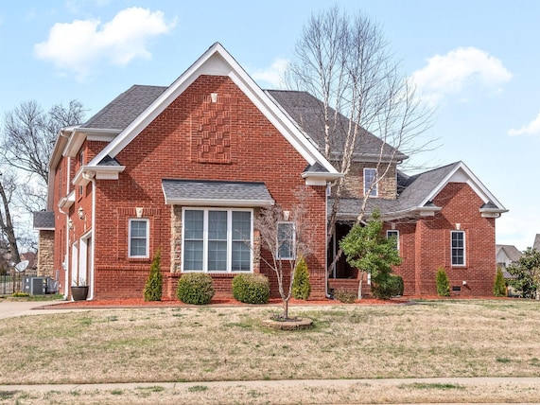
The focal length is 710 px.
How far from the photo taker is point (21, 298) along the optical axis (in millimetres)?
31016

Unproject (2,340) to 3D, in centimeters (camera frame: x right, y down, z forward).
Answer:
(-624, 321, 1646)

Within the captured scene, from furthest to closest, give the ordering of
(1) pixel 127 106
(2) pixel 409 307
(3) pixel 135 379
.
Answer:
(1) pixel 127 106, (2) pixel 409 307, (3) pixel 135 379

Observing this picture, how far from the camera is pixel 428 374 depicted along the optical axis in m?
14.4

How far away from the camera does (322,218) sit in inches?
992

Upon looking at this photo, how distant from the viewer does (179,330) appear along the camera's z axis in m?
17.1

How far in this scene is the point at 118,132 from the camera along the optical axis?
2687 cm

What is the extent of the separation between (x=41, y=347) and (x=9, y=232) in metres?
43.9

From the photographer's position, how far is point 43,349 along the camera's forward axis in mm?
15434

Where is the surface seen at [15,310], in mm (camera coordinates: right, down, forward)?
(-7946, 3382, 22072)

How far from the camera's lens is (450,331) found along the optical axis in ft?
60.0

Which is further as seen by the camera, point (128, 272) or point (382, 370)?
point (128, 272)

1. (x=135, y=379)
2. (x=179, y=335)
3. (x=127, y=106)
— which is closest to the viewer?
(x=135, y=379)

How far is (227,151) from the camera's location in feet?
81.8

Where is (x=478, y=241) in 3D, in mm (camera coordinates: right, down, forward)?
(9657, 1822, 32991)

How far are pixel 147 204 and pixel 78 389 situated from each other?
1199cm

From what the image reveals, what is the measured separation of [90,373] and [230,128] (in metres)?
12.9

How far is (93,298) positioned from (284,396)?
12.9 m

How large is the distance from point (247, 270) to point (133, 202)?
14.7ft

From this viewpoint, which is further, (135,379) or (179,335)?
(179,335)

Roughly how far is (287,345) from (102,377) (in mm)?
4496

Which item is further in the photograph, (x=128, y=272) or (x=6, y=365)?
(x=128, y=272)

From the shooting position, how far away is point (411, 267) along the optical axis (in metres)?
32.9
